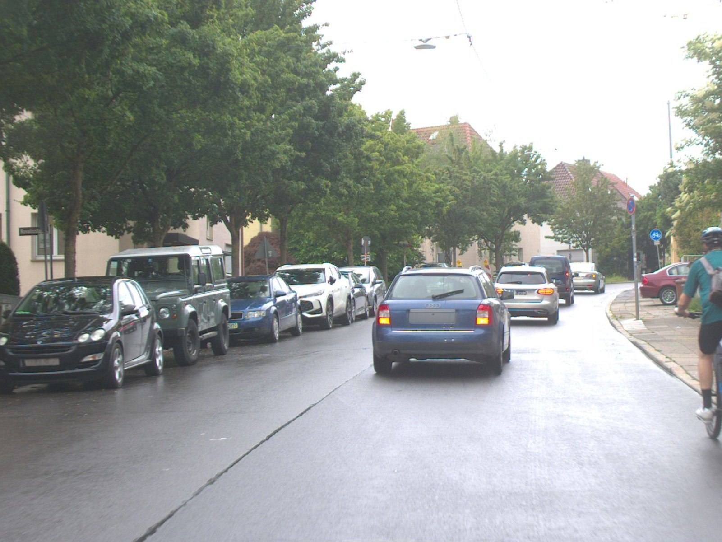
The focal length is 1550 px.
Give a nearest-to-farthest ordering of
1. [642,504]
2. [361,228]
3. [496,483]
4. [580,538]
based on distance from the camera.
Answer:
[580,538]
[642,504]
[496,483]
[361,228]

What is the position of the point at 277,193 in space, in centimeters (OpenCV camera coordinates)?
(-231, -211, 4271)

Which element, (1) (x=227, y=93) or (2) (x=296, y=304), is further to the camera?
(2) (x=296, y=304)

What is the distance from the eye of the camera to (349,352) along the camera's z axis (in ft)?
85.6

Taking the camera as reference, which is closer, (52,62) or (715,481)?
(715,481)

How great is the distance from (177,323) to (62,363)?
16.5 feet

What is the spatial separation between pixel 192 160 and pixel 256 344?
4.33m

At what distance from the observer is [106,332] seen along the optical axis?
19992 millimetres

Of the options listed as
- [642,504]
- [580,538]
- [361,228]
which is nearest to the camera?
[580,538]

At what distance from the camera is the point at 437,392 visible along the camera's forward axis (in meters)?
18.0

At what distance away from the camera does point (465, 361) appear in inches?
792

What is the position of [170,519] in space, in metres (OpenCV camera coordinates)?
(-1.14, 1.47, 9.25)

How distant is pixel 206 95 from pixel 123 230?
9.36 metres

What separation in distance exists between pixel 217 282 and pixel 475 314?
758 cm

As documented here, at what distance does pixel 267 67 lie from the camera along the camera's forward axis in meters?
29.4

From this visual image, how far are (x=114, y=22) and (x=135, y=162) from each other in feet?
31.9

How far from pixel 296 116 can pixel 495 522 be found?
1119 inches

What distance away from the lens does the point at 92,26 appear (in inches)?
841

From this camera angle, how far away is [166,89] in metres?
26.4

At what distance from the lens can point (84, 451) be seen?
13.1m

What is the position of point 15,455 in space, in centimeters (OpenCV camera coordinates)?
(-286, 151, 1282)

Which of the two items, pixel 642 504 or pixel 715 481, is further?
pixel 715 481

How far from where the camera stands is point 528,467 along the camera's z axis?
11.4 meters
